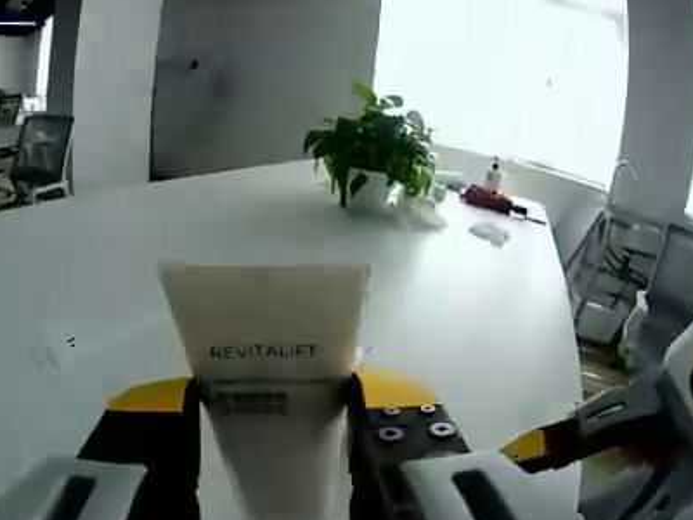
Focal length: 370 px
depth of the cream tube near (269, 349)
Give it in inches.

Estimated at 3.9 in.

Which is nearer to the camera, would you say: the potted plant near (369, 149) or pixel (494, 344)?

Pixel (494, 344) sits closer.

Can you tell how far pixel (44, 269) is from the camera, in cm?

Roughly 45.8 cm.

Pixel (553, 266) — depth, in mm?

The depth is 892 mm.

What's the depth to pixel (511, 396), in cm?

42.8 cm, roughly.

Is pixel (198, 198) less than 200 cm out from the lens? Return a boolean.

true

